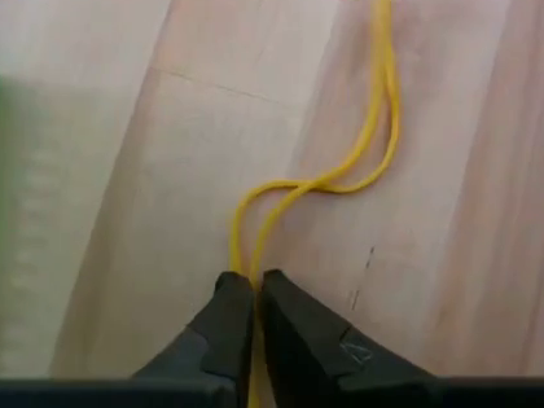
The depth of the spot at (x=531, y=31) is 0.112 m.
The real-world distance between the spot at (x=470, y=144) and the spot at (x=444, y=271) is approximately 0.031 m.
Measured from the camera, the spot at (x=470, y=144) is 0.108 m away.
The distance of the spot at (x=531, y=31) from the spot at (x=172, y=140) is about 0.092 m.
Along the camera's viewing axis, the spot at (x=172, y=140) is 0.105 m out.
